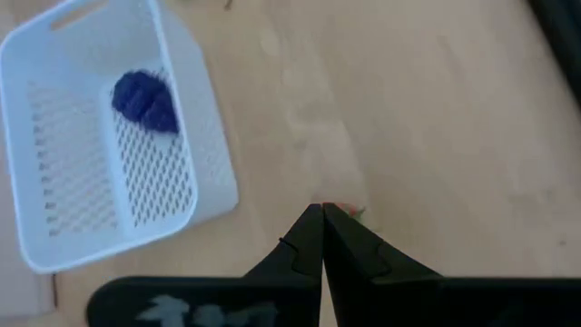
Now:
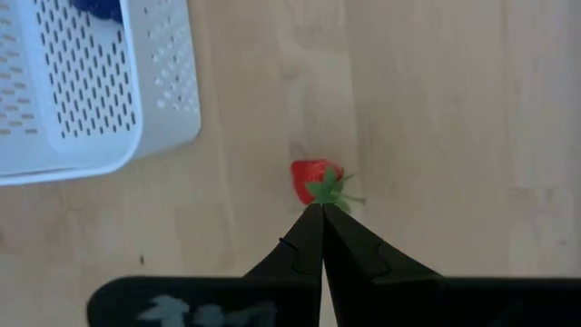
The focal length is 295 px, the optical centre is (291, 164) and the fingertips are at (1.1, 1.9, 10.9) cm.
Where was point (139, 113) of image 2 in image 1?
[194, 186]
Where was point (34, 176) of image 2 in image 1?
[113, 248]
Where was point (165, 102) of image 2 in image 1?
[211, 178]
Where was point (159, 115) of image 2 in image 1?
[208, 188]
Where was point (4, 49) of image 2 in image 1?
[98, 168]
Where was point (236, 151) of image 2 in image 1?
[268, 213]
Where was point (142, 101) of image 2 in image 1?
[196, 176]
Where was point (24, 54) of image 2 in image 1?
[109, 168]
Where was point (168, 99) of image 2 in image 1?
[213, 176]
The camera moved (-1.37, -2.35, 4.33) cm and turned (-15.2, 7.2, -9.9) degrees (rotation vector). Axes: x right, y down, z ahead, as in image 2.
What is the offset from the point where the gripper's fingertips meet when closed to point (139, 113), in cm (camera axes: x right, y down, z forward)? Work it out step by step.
Same point in image 1: (194, 186)
Lens distortion: small
With the camera's turn undone = (194, 186) rotated by (15.2, -7.2, 9.9) degrees = (152, 84)
Shift in y = 84 − 113 = -29 px
Pixels from centre = 84 − 164 = -80 px
Depth = (focal length × move down − pixels from centre × move ahead) / shift = (295 × (-2.35) − (-80) × 4.33) / (-29) = (-693.25 − (-346.4)) / (-29) = -346.85 / (-29) = 12.0 cm
Right of the camera = (x − centre x) × depth / focal length = (139 − 291) × 12.0 / 295 = -6.2 cm
Down from the camera = (y − centre y) × depth / focal length = (113 − 164) × 12.0 / 295 = -2.1 cm
From the fingertips = (right, down, depth) − fingertips = (-6.2, -2.1, 12.0) − (1.1, 1.9, 10.9) = (-7.3, -4.0, 1.1) cm
If I closed now, would that point be between the fingertips? no
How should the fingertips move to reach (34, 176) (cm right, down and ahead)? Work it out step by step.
Same point in image 1: (113, 248)
Lens distortion: small
With the camera's turn undone = (113, 248) rotated by (15.2, -7.2, 9.9) degrees = (58, 135)
Shift in y = 135 − 176 = -41 px
Pixels from centre = 135 − 164 = -29 px
Depth = (focal length × move down − pixels from centre × move ahead) / shift = (295 × (-2.35) − (-29) × 4.33) / (-41) = (-693.25 − (-125.57)) / (-41) = -567.68 / (-41) = 13.8 cm
Right of the camera ≈ -12.2 cm
Down from the camera ≈ 0.6 cm
From the fingertips = (right, down, depth) − fingertips = (-12.2, 0.6, 13.8) − (1.1, 1.9, 10.9) = (-13.3, -1.3, 2.9) cm
If I closed now, would that point be between the fingertips? no
